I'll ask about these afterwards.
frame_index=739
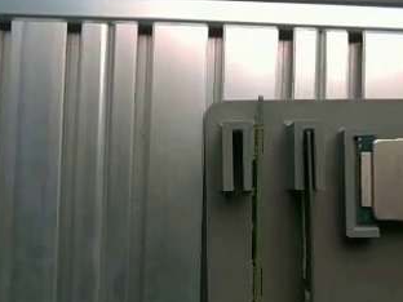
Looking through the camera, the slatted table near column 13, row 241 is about 28.6 cm away.
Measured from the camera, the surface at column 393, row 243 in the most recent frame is 27.0 cm away.
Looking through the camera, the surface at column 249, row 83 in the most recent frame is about 28.8 cm away.
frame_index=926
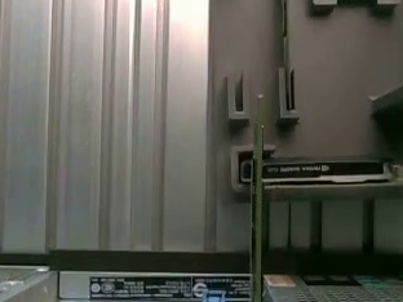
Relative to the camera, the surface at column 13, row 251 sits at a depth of 38.2 cm.
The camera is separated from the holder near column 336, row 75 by 37.6 cm.
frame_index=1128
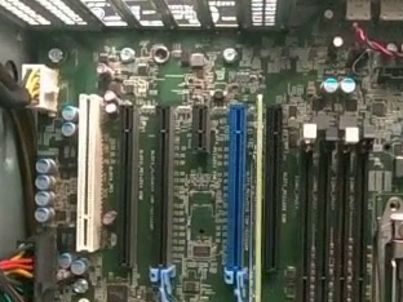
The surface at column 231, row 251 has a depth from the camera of 27.6 cm.
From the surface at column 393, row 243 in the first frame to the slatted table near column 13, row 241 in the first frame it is 20.9 cm.
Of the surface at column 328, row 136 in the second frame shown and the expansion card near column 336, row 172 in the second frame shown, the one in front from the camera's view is the expansion card near column 336, row 172 in the second frame shown.
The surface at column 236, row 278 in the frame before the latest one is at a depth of 36.1 cm.
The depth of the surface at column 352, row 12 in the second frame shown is 37.9 cm.
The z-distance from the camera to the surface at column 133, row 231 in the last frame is 28.4 cm.
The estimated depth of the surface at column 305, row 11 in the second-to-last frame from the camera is 38.1 cm.
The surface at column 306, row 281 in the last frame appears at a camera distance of 27.6 cm.
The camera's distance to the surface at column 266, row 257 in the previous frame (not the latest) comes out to 37.0 cm.
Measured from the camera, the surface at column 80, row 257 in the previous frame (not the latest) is 36.6 cm away.
